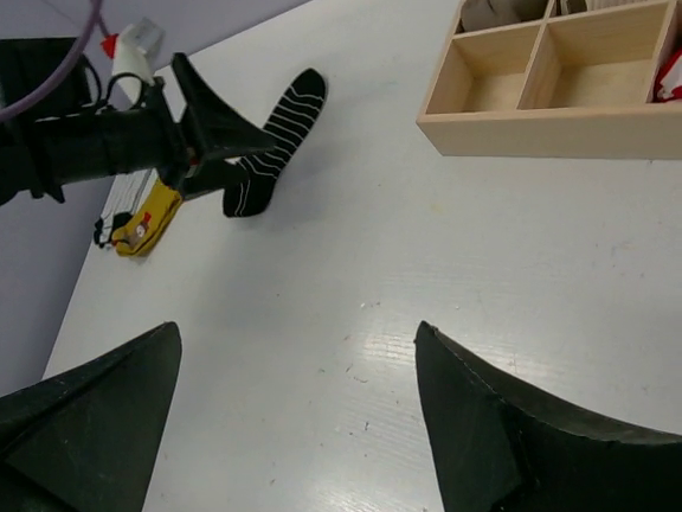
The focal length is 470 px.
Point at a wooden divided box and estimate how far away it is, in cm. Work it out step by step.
Position in the image: (540, 132)
Edge pixels: (437, 77), (656, 77)
Apparent size = 656 - 437 = 219 px
True size ~ 15.4 cm
Depth = focal length * true size / apparent size = 470 * 15.4 / 219 = 33.1 cm
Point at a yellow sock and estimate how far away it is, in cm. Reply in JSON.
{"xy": [149, 221], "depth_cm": 69.6}
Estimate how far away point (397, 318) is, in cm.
39.2
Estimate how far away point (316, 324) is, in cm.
44.6
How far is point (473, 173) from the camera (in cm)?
39.2
